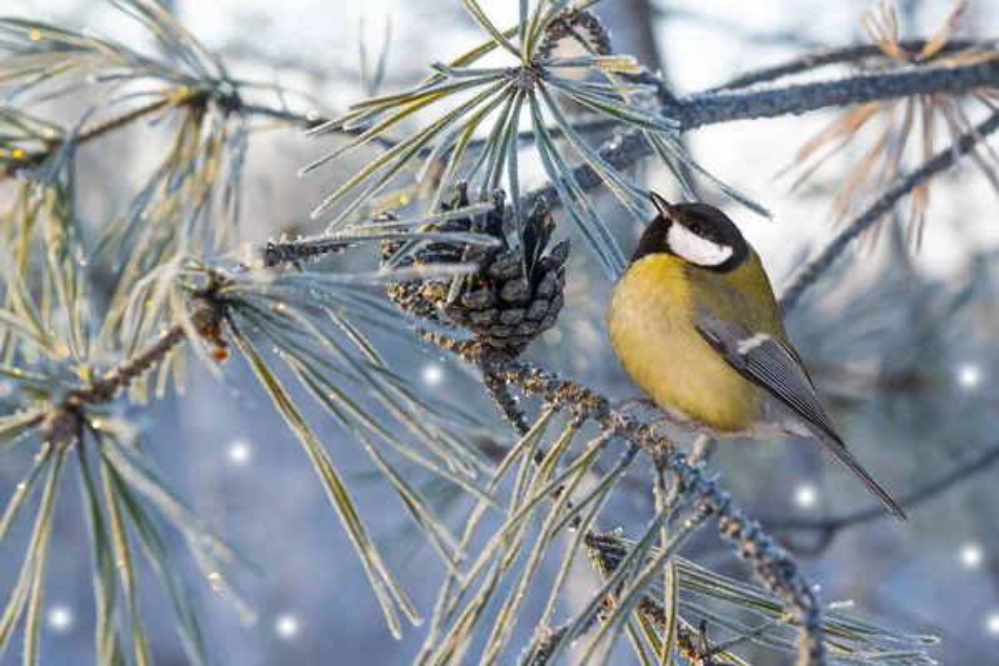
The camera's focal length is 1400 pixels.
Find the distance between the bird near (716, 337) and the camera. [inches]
approximately 19.9 in
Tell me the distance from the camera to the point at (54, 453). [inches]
approximately 12.7 in
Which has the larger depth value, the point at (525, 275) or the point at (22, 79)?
the point at (22, 79)
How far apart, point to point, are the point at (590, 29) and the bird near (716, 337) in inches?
approximately 5.3 in
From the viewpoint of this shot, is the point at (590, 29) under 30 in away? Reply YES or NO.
YES
